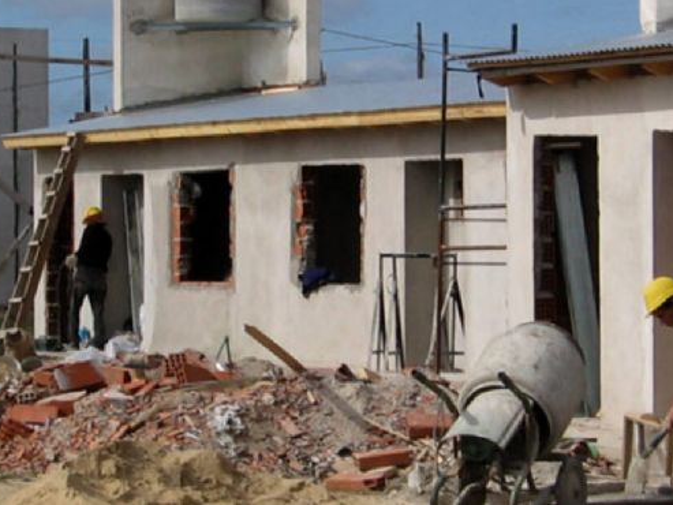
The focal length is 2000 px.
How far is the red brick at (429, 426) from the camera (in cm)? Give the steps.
Opposite edges: (405, 425), (452, 421)
True size ≈ 37.2 cm
Apparent size = √((452 - 405)² + (425 - 421)²) = 47 px
Depth = focal length × true size / apparent size = 2000 × 37.2 / 47 = 1583.0 cm
